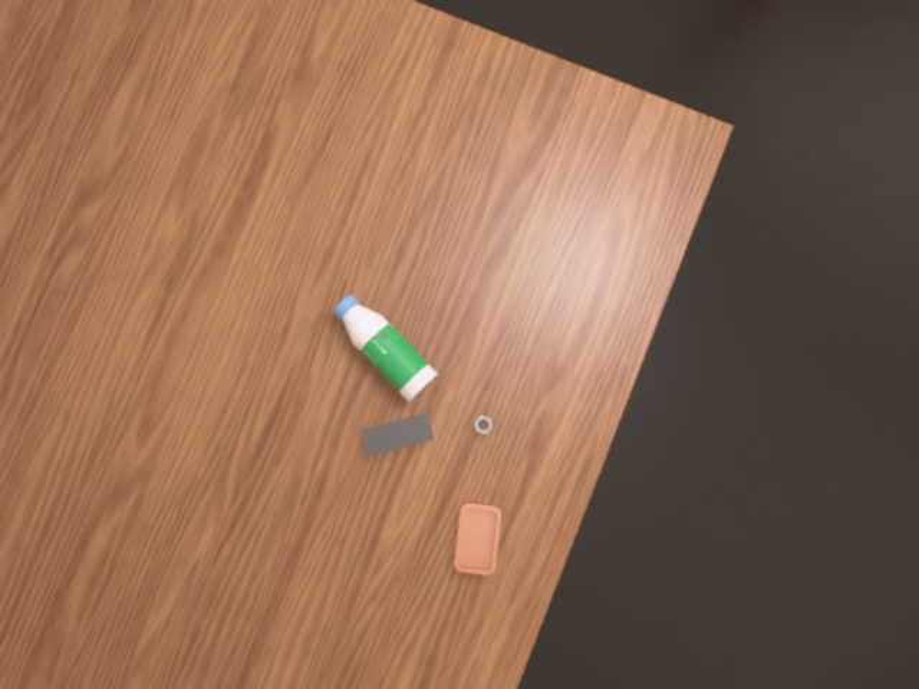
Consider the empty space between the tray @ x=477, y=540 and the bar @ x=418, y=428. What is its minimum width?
approximately 8.2 cm

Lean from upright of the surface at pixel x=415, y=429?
approximately 90 deg

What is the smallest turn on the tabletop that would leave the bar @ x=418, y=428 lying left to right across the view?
approximately 15 deg

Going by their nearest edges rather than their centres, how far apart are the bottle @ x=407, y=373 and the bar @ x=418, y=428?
approximately 1.9 cm

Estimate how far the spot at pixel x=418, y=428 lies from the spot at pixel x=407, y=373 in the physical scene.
approximately 7.4 cm

